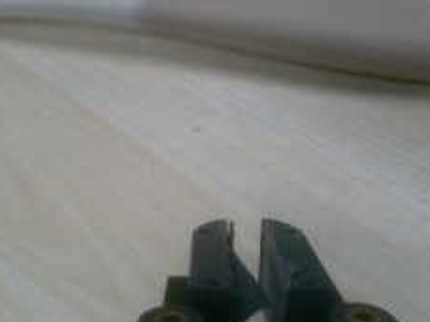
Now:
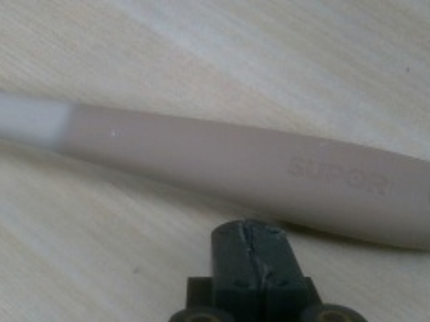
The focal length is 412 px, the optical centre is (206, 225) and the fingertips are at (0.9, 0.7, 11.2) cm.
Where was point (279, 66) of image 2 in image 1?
out of view
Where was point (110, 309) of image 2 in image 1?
[171, 163]
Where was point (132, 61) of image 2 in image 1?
out of view
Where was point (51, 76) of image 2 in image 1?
out of view
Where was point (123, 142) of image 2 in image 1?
[191, 5]
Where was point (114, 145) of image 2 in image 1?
[184, 8]
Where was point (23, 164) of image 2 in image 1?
[104, 55]
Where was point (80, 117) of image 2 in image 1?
out of view
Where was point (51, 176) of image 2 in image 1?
[127, 62]
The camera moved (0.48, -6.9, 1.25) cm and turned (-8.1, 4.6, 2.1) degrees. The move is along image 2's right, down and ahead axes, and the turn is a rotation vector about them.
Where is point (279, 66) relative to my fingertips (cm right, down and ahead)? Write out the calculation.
Match in image 1: out of view, so can't triangulate
Estimated depth ~ 12.4 cm
Right of the camera = (x - centre x) * depth / focal length = (279 - 206) * 12.4 / 412 = 2.2 cm
Down from the camera = (y - centre y) * depth / focal length = (66 - 225) * 12.4 / 412 = -4.8 cm
Offset = (right, down, depth) - fingertips = (2.2, -4.8, 12.4) - (0.9, 0.7, 11.2) = (1.3, -5.5, 1.2) cm
Between the fingers? no
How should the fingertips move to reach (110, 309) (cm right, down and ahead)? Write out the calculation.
Match in image 1: (171, 163)
Lens distortion: small
Without the rotation = (171, 163) rotated by (8.1, -4.6, -2.1) degrees = (132, 103)
Disparity in y = 103 - 309 = -206 px
Pixels from centre = 103 - 225 = -122 px
Depth = (focal length * move down - pixels from centre * move ahead) / disparity = (412 * (-6.9) - (-122) * 1.25) / (-206) = (-2842.8 - (-152.5)) / (-206) = -2690.3 / (-206) = 13.1 cm
Right of the camera = (x - centre x) * depth / focal length = (110 - 206) * 13.1 / 412 = -3.1 cm
Down from the camera = (y - centre y) * depth / focal length = (309 - 225) * 13.1 / 412 = 2.7 cm
Offset = (right, down, depth) - fingertips = (-3.1, 2.7, 13.1) - (0.9, 0.7, 11.2) = (-4.0, 2.0, 1.9) cm
Between the fingers? no
